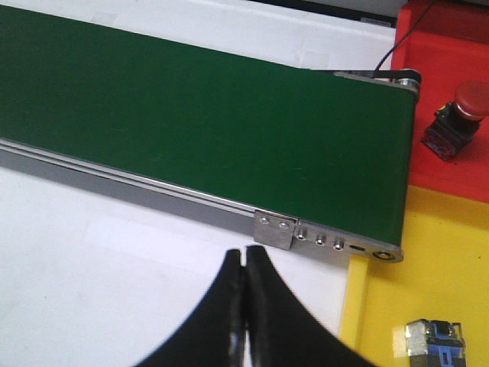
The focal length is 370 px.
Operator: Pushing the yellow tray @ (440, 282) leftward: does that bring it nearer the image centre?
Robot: Yes
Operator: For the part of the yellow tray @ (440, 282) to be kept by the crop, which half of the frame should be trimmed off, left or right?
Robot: Left
